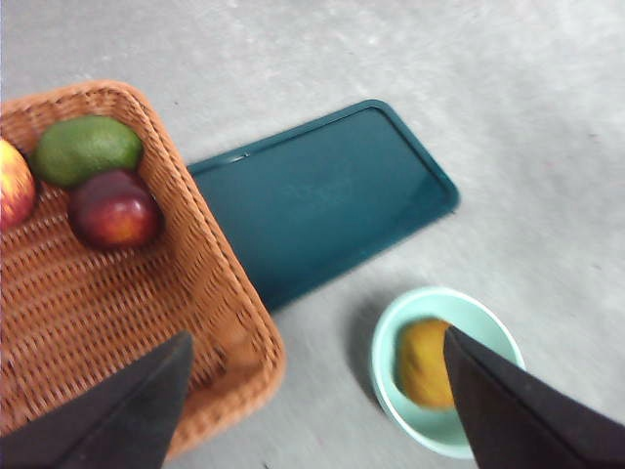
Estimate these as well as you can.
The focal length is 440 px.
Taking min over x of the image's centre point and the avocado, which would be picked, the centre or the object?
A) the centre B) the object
B
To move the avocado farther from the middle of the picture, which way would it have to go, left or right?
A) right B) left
B
